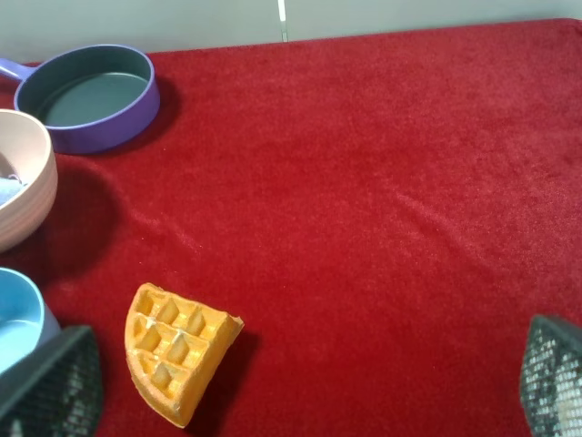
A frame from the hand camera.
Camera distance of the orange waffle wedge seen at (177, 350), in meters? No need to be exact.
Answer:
0.38 meters.
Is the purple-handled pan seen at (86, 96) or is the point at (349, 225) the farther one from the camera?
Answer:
The purple-handled pan seen at (86, 96).
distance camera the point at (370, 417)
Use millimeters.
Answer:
375 millimeters.
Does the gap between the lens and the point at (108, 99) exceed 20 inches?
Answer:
Yes.
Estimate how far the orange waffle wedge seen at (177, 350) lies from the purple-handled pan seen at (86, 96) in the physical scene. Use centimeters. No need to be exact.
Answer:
36 centimeters.
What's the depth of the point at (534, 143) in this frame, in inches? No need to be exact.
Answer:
21 inches.
